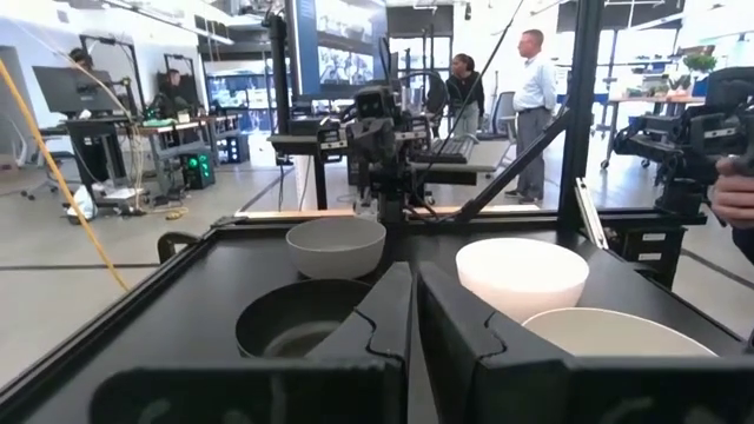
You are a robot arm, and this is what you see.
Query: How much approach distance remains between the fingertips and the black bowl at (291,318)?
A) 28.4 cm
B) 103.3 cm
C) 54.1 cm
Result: A
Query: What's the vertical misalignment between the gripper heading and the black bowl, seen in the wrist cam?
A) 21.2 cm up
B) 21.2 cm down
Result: B
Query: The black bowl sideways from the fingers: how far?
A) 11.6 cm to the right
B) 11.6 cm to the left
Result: B
